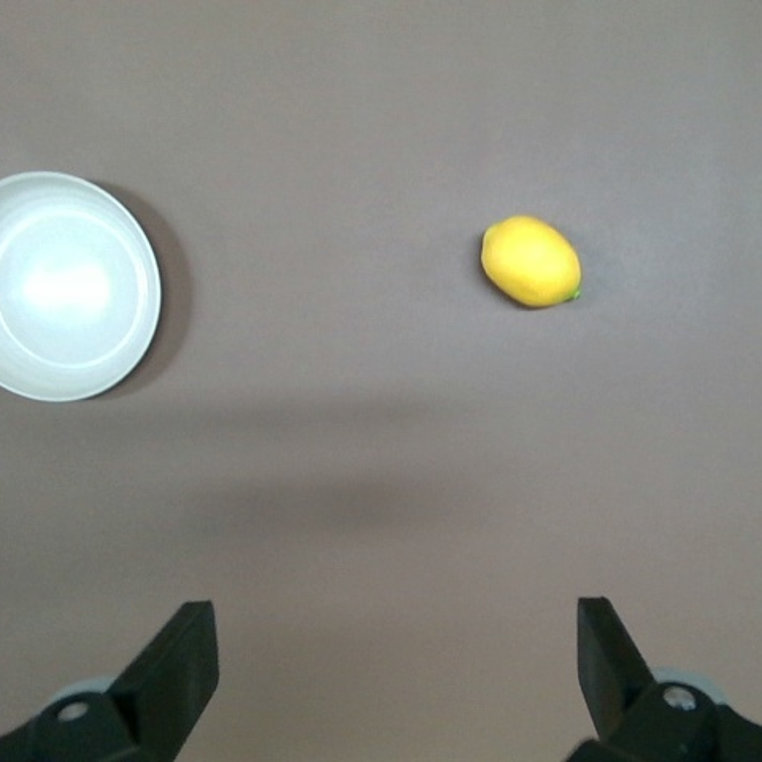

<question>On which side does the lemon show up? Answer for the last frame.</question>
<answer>Right.</answer>
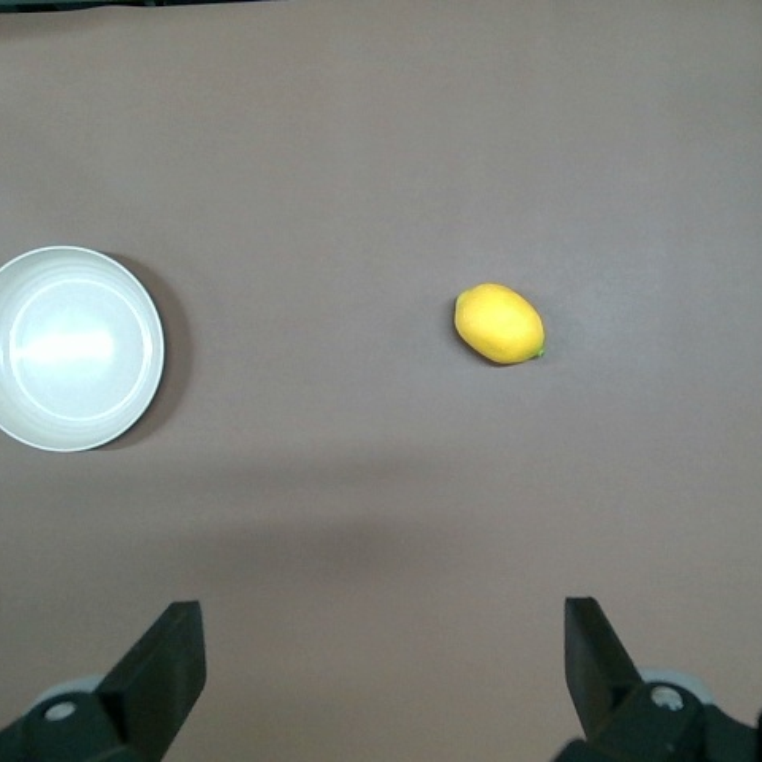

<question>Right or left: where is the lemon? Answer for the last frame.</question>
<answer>Right.</answer>
